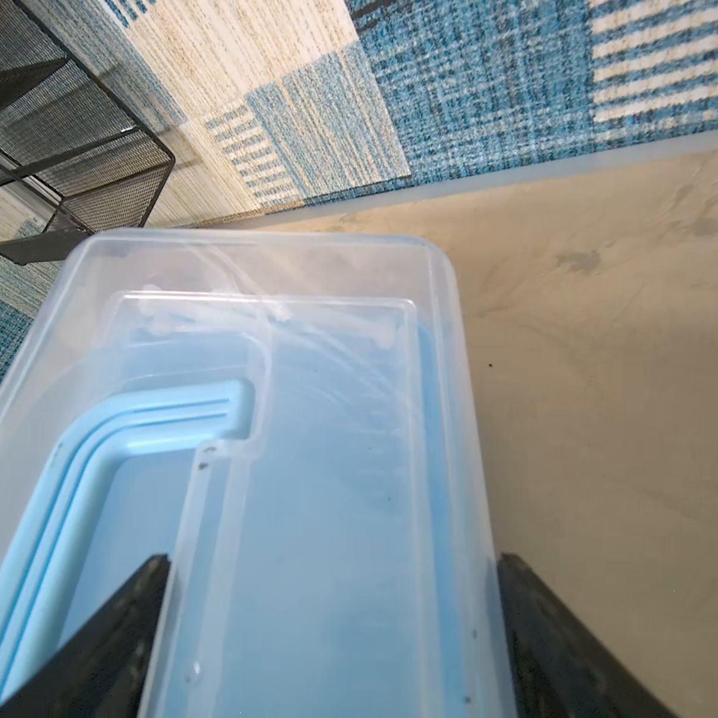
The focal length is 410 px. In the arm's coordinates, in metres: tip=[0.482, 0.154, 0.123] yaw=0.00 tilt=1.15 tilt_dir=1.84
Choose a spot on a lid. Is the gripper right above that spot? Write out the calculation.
Lid: at (160, 407)
Going straight down, the gripper lands at: (466, 617)
Error right in the picture ~ -0.055 m
Error up in the picture ~ 0.051 m
Picture right, in the arm's axes = (cos(yaw), sin(yaw)) = (cos(0.00), sin(0.00)) = (1.000, 0.000)
Picture up, in the arm's axes = (-sin(yaw), cos(yaw)) = (0.000, 1.000)
Move = error right * picture right + error up * picture up = -0.055 * (1.000, 0.000) + 0.051 * (0.000, 1.000) = (-0.055, 0.051) m
Target = tip + move = (0.482, 0.154) + (-0.055, 0.051) = (0.427, 0.205) m
Length of the move = sqrt((-0.055)**2 + 0.051**2) = 0.075 m
Lined up (within 0.02 m)? 0.075 >= 0.02, so no
